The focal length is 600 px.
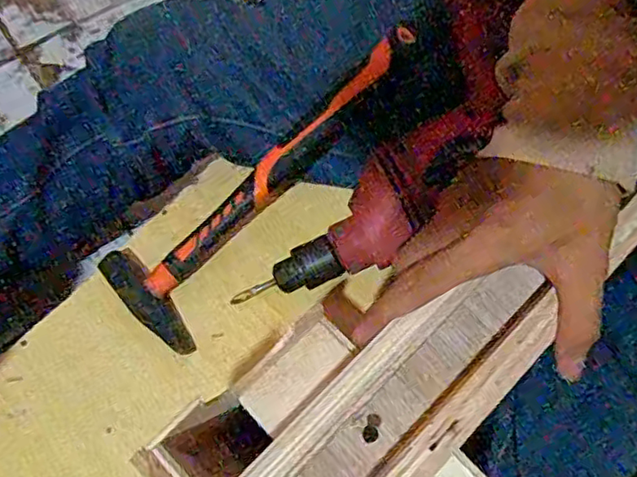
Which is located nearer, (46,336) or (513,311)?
(513,311)

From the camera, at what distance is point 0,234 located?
49.4 cm

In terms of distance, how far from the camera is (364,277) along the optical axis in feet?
1.481

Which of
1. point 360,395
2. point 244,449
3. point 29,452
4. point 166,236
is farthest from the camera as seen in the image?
point 166,236

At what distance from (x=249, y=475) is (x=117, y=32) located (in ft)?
1.136

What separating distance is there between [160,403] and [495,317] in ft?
0.773

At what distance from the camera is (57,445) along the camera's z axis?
410 millimetres

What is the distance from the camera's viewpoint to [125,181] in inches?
20.10

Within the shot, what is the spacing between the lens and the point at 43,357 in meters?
0.427

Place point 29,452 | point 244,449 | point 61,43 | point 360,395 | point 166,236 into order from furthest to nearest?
point 61,43 > point 166,236 > point 29,452 > point 244,449 > point 360,395

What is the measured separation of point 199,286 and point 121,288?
55 millimetres

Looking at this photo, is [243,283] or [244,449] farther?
[243,283]

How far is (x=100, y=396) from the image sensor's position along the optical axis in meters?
0.418

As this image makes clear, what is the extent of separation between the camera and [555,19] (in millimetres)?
323

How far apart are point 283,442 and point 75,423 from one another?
20.2 centimetres

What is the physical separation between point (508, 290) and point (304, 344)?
120 millimetres

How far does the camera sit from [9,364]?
427 mm

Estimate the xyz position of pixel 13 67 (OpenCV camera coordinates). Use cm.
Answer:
(-35.1, -19.6, 68.9)

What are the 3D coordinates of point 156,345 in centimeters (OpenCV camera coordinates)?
(-11.5, 7.6, 42.7)

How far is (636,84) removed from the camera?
28.5 centimetres

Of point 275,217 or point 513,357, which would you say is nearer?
point 513,357

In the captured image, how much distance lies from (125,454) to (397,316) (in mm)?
227

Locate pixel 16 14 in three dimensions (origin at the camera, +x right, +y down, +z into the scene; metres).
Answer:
(-0.360, -0.268, 0.717)
